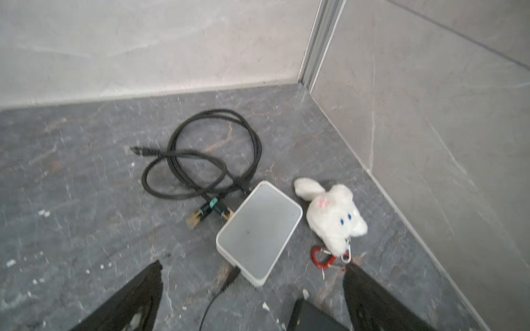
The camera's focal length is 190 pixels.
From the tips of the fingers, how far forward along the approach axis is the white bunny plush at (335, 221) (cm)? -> 11.1 centimeters in the pointing direction.
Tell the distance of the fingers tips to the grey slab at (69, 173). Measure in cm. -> 32.1 centimeters.
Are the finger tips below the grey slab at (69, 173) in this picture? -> Yes.
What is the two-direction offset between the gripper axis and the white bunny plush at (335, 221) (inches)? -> Move the gripper 4.0 inches to the right and 2.8 inches down.
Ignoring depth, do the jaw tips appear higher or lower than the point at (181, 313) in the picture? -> The jaw tips are higher in the picture.
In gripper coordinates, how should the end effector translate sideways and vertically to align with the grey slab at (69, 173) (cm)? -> The alignment correction needed for the grey slab at (69, 173) in the tool frame is 26.5 centimeters to the left and 4.1 centimeters down.
